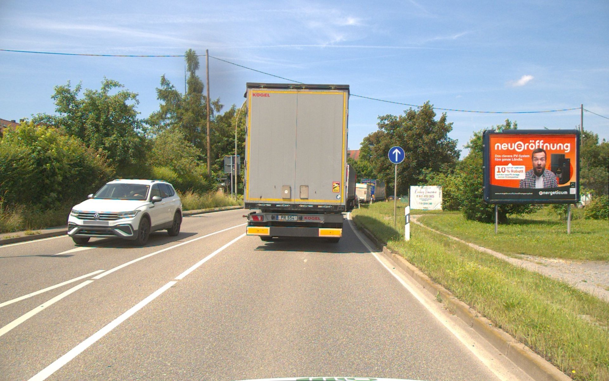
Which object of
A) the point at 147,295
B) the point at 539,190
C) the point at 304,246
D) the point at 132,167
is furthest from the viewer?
the point at 132,167

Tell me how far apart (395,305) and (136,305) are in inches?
135

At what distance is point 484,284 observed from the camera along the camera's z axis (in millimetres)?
7292

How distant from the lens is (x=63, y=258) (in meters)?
10.7

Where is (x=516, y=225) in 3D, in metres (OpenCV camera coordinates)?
(9.85, 1.74, 24.35)

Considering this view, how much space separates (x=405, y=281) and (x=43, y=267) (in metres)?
6.72

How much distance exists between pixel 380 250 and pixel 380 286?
5.07 metres

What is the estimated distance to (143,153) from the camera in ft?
82.3

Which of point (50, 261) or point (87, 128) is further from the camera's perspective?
point (87, 128)

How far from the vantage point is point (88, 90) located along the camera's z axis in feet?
84.3

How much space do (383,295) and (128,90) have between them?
2103cm

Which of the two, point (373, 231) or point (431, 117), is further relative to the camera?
point (431, 117)

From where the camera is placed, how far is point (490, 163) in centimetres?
2060

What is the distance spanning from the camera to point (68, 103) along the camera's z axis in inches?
969

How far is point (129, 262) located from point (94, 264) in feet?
2.31

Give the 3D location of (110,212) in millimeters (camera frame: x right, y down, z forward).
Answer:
(-5263, 642, 13525)

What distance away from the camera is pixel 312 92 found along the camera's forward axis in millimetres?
12632

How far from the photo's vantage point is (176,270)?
31.3 ft

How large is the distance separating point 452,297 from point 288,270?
3.79m

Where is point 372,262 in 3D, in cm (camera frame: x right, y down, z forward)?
(139, 157, 1120)

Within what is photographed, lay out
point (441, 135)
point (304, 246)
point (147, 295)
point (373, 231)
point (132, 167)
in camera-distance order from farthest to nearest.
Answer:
point (441, 135) → point (132, 167) → point (373, 231) → point (304, 246) → point (147, 295)

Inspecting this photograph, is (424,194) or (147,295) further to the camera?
(424,194)

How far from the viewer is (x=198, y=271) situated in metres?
9.38
